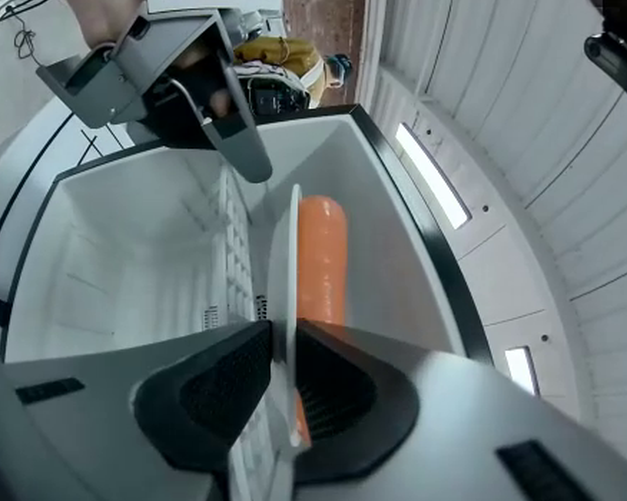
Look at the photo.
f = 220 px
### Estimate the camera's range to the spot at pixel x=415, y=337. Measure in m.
Approximately 0.170 m

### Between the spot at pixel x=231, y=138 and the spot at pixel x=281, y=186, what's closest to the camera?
The spot at pixel x=231, y=138

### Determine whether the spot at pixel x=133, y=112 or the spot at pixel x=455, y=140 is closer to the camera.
The spot at pixel x=133, y=112

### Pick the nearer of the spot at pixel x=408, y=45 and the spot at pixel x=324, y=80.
The spot at pixel x=324, y=80

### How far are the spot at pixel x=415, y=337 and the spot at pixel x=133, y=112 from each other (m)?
Approximately 0.268 m

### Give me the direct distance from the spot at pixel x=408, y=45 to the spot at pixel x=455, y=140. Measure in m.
Approximately 1.368 m

